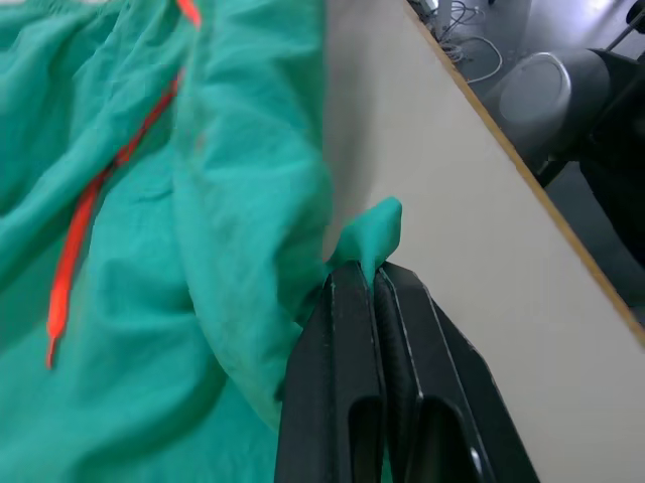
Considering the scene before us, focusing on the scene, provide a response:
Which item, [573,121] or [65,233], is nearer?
[65,233]

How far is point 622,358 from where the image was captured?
0.416ft

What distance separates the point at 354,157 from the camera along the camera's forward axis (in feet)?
0.659

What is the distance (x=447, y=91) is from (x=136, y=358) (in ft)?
0.659

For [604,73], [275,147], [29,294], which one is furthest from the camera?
[604,73]

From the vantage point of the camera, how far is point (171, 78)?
0.208 m

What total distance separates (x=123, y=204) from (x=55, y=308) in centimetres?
5.0

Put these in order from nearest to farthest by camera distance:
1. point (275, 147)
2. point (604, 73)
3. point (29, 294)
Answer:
point (275, 147), point (29, 294), point (604, 73)

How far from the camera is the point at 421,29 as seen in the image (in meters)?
0.262

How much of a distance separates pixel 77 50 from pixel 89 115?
1.91 inches

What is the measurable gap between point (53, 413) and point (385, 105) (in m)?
0.206

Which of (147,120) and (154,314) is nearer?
(154,314)

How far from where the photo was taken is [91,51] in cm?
22.6

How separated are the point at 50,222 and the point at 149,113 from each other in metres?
0.071

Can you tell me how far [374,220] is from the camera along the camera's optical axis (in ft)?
0.291

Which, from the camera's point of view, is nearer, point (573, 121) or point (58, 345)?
point (58, 345)

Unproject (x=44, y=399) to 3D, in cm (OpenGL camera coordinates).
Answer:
(-9.8, -5.7, -13.8)

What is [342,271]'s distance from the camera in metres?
0.078

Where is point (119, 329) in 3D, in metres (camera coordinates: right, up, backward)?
(-0.068, -0.030, -0.132)

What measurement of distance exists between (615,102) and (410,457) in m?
0.384

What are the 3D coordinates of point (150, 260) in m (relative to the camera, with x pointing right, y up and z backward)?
(-0.063, -0.008, -0.146)

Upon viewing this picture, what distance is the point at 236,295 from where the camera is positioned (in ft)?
0.284

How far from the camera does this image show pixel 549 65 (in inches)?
13.44
